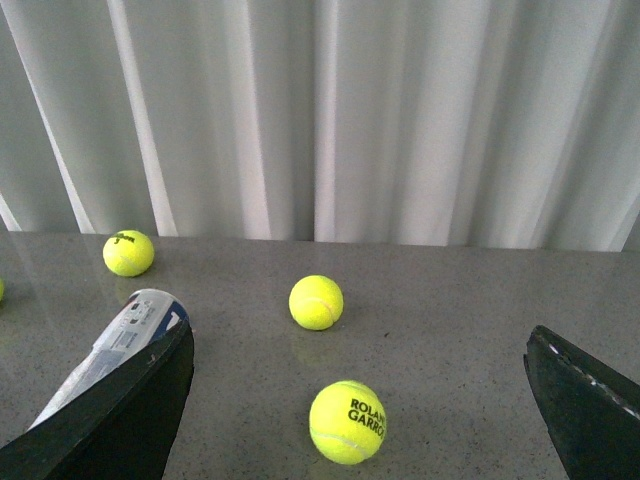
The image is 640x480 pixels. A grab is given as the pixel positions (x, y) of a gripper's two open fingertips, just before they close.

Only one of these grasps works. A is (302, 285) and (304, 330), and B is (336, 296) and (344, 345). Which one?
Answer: A

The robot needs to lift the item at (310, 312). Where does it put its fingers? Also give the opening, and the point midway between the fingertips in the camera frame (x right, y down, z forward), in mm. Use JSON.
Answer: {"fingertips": [[282, 309], [351, 306]], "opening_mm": 85, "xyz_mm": [-4, 77, 490]}

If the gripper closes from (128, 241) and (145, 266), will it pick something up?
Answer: Yes

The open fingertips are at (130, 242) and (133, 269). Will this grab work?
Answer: Yes

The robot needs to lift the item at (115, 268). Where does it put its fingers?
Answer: [[97, 259], [160, 250]]

